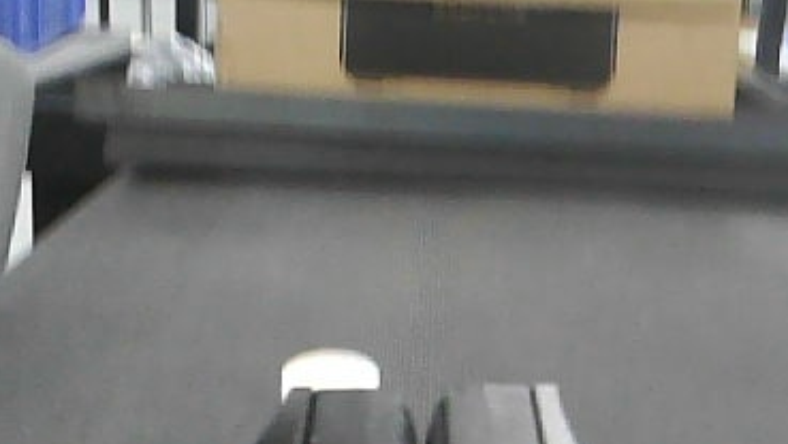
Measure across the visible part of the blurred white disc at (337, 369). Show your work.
True size ≈ 5.2 cm
Edges: (283, 376), (378, 365)
Size in pixels = √((378 − 283)² + (376 − 365)²) = 96 px
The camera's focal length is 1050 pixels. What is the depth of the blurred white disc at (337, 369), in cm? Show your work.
Depth = focal length × true size ÷ size in pixels = 1050 × 5.2 ÷ 96 = 56.9 cm
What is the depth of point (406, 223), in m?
0.829
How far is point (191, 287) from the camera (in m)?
0.676
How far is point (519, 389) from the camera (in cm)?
10.8
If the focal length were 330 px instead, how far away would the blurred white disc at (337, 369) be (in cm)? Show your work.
Depth = focal length × true size ÷ size in pixels = 330 × 5.2 ÷ 96 = 17.9 cm
